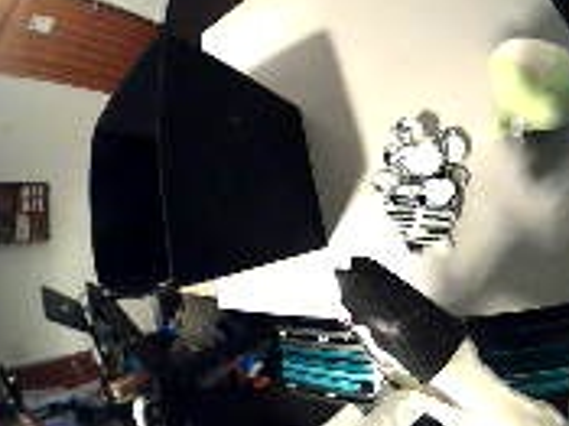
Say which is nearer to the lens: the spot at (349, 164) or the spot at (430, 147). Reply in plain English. Comparing the spot at (349, 164) with the spot at (430, 147), the nearer to the camera is the spot at (430, 147).
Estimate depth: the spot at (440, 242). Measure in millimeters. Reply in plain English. In this image, the depth of the spot at (440, 242) is roughly 305 millimeters.
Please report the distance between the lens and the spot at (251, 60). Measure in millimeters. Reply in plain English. The camera is separated from the spot at (251, 60) by 527 millimeters.
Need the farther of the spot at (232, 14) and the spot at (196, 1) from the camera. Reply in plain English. Comparing the spot at (232, 14) with the spot at (196, 1), the object at greater depth is the spot at (196, 1).
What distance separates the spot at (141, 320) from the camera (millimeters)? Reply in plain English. The image puts the spot at (141, 320) at a depth of 2338 millimeters.
